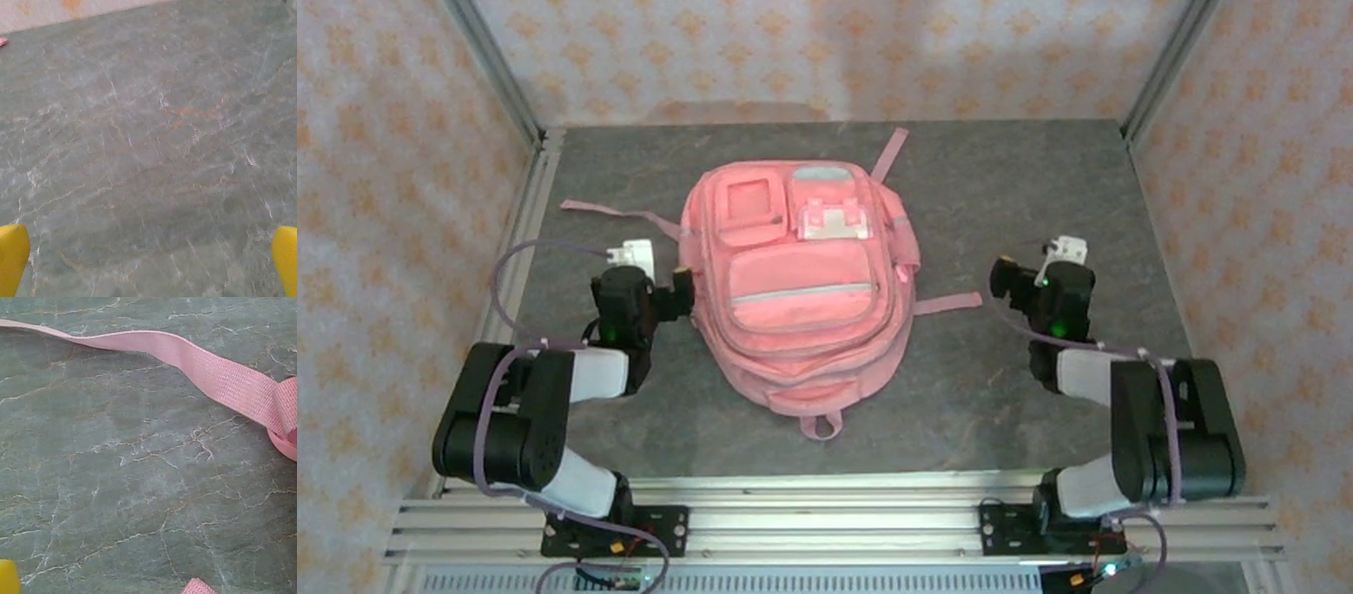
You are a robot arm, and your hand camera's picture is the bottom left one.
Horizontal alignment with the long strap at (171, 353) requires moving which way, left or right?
Left

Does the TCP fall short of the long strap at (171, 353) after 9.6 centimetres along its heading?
Yes

